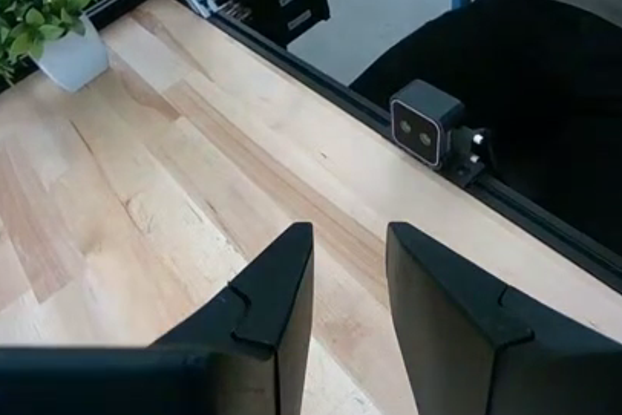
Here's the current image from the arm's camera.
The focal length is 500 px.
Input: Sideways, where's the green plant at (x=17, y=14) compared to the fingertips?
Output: Approximately 26.5 cm left.
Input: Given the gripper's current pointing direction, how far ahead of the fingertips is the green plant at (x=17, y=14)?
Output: Around 35.1 cm forward.
